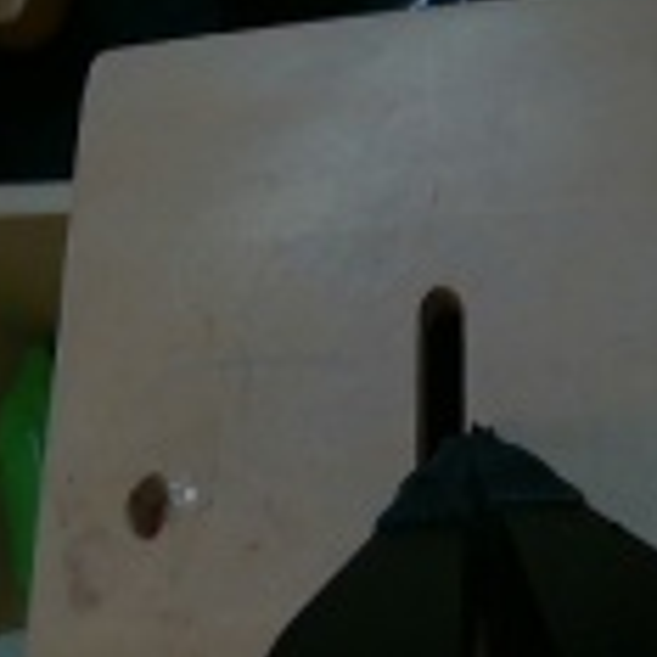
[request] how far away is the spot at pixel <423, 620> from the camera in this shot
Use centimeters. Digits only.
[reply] 9.1
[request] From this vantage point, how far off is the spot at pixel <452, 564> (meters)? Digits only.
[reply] 0.102
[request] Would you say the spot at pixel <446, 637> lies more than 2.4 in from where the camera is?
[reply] yes
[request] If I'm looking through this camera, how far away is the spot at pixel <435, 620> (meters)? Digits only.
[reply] 0.091
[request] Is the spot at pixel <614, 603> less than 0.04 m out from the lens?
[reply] no
